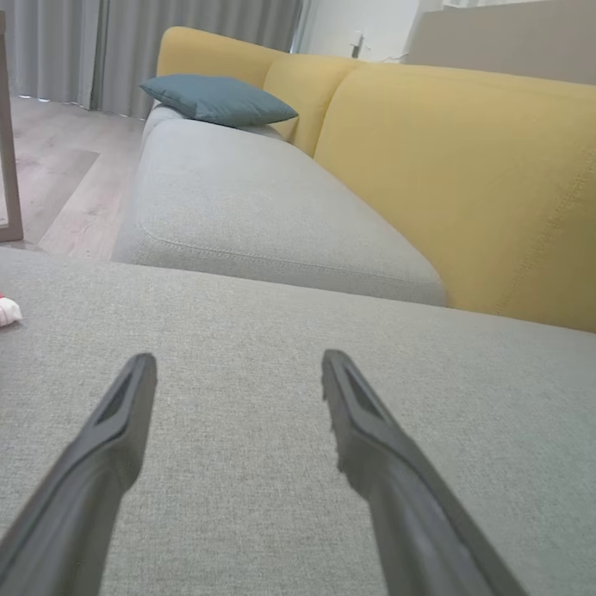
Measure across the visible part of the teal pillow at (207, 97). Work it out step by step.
Physical size ≈ 65.1 cm
Edge pixels: (141, 84), (296, 116)
Size in pixels = √((296 - 141)² + (116 - 84)²) = 158 px
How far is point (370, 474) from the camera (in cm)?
7.8
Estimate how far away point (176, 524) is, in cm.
20.6
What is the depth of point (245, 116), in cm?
160.1
